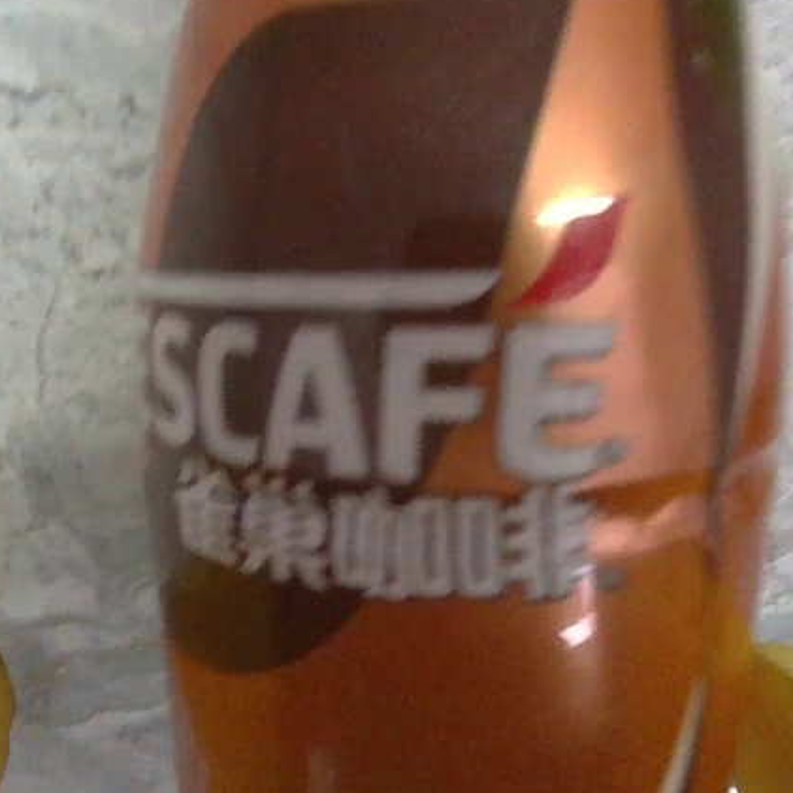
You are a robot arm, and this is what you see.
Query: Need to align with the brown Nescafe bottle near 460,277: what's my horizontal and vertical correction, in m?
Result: right by 0.006 m / up by 0.059 m
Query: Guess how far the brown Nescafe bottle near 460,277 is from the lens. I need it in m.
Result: 0.046 m
